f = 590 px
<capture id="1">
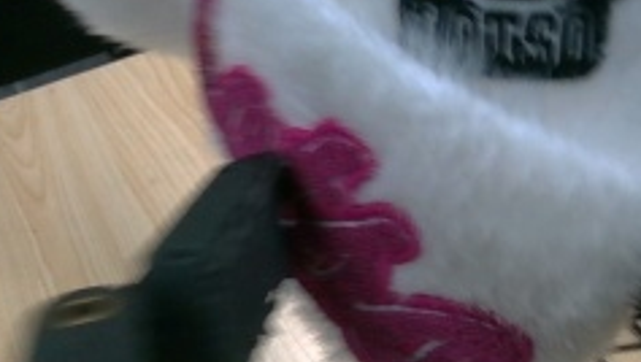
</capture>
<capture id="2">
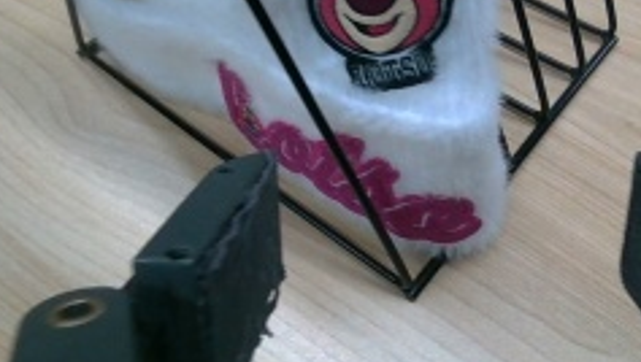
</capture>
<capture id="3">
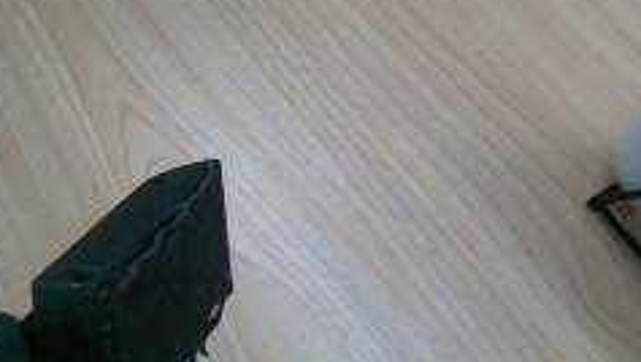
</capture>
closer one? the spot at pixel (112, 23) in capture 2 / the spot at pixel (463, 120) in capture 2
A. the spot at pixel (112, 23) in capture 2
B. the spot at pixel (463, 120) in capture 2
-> B
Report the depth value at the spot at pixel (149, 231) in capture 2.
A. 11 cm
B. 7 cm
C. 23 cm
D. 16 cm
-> C
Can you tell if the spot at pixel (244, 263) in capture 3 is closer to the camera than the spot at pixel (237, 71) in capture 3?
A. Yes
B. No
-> A
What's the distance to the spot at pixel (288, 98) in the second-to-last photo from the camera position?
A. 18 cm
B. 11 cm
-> A
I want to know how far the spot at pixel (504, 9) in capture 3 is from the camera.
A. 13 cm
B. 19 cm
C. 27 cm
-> C
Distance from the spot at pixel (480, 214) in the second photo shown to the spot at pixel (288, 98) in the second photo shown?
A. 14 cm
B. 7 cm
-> B
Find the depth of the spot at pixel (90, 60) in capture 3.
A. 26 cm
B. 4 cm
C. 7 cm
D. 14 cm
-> A
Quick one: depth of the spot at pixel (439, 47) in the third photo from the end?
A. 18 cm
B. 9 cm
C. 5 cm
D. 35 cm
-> B
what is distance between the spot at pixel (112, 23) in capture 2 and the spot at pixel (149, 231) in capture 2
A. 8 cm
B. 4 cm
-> A
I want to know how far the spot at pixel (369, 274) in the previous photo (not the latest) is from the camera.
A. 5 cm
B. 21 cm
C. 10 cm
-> B
